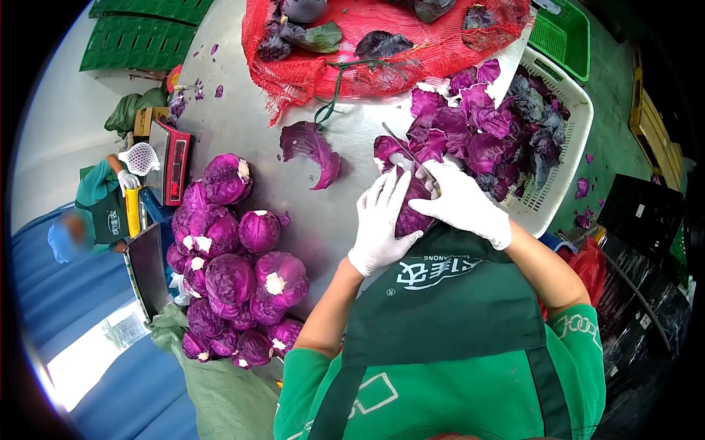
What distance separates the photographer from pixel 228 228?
1.506 ft

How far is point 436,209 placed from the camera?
283mm

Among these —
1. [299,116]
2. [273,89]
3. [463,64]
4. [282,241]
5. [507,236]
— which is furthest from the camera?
[282,241]

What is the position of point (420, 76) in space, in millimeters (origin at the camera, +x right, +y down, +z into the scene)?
(107, -252, 321)

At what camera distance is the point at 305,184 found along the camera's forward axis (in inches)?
19.72

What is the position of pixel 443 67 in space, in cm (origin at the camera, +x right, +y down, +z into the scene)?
(14.1, -25.7, 29.1)

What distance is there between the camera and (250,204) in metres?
0.558

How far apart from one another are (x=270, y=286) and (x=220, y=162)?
302 millimetres

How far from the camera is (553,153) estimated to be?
0.555 m

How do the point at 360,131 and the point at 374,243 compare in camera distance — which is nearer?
the point at 374,243

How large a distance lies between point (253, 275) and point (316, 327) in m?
0.202

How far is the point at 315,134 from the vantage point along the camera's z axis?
1.436 ft

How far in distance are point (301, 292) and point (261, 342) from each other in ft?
0.738

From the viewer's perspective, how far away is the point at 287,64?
1.121 ft

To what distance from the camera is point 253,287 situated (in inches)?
17.06

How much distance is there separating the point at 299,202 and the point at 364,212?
0.715 ft

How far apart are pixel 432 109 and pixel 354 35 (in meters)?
0.231

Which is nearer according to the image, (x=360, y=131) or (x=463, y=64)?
(x=463, y=64)

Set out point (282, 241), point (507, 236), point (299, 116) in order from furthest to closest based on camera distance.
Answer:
point (282, 241) > point (299, 116) > point (507, 236)

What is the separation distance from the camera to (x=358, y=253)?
0.344 m

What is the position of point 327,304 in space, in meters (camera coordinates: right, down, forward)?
(-0.049, 0.131, 0.342)

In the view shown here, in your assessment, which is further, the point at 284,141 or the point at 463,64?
the point at 284,141

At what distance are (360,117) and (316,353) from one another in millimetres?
428
